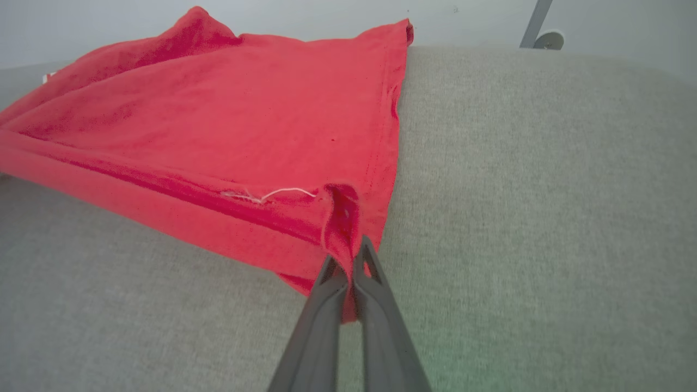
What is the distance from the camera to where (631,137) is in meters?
0.184

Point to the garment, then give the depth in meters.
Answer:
[218,103], 0.219 meters

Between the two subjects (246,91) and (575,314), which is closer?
(575,314)

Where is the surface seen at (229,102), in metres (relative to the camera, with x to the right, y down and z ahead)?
(-0.097, -0.076, 0.219)

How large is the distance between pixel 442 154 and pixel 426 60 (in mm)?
114

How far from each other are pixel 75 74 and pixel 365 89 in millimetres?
260

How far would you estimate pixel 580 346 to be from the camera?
126 millimetres

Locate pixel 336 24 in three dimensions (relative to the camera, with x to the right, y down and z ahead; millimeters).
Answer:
(-17, -268, 417)

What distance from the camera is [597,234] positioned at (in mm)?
150

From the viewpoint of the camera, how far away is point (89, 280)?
0.170 metres

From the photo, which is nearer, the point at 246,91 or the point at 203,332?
the point at 203,332

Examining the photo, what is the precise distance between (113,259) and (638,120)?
1.277 ft

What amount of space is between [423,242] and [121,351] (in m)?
0.186

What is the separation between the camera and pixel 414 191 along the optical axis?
0.174m

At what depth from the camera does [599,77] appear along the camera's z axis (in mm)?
221

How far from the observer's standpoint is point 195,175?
167 mm

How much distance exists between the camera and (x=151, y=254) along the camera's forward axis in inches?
6.78

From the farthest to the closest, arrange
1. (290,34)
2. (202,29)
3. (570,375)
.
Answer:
1. (290,34)
2. (202,29)
3. (570,375)
